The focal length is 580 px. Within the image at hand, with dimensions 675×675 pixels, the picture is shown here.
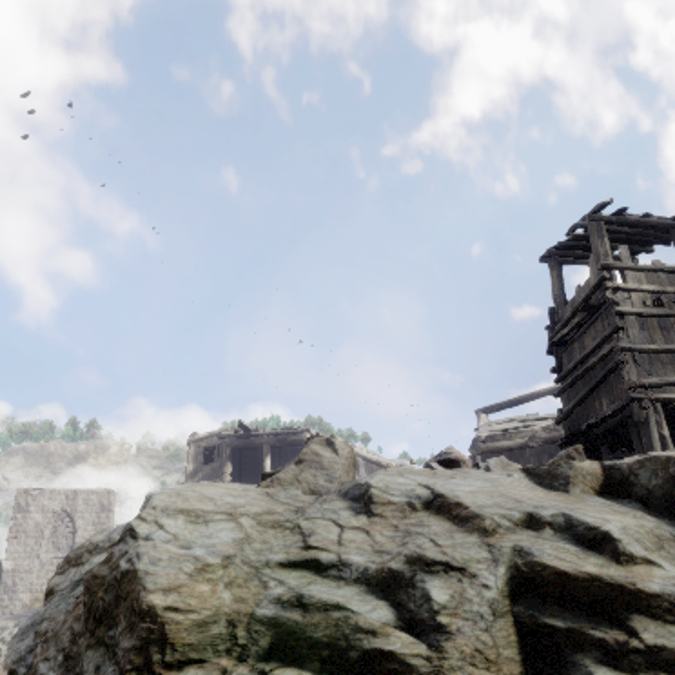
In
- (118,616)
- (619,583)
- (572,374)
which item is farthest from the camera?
(572,374)

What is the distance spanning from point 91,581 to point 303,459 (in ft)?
7.83

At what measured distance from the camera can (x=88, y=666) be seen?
4449 mm

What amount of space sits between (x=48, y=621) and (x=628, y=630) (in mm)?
5402

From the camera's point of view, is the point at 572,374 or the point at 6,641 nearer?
the point at 572,374

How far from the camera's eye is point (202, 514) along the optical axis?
5.20 meters

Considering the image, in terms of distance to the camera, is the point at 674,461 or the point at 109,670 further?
the point at 674,461

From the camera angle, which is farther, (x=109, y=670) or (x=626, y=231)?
(x=626, y=231)

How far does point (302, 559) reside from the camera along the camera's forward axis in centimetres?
481

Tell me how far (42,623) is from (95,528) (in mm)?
37365

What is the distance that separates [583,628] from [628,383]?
1042 cm

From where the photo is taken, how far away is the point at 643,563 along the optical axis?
4.20 metres

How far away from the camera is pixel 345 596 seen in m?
4.36

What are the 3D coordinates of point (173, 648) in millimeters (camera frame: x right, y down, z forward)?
(-1150, 2227, 4037)

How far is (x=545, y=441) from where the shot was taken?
23053 mm

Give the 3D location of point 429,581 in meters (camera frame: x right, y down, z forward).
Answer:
(0.72, 1.91, 4.31)

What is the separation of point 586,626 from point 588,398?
1223 cm

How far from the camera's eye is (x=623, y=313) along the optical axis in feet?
46.3

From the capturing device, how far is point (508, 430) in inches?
970

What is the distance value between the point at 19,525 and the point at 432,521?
41.1 meters

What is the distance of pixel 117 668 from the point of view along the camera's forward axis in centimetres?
409

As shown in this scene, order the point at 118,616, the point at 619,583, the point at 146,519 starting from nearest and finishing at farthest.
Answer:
the point at 619,583
the point at 118,616
the point at 146,519

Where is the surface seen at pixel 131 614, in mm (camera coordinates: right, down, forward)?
(-1517, 2084, 4281)
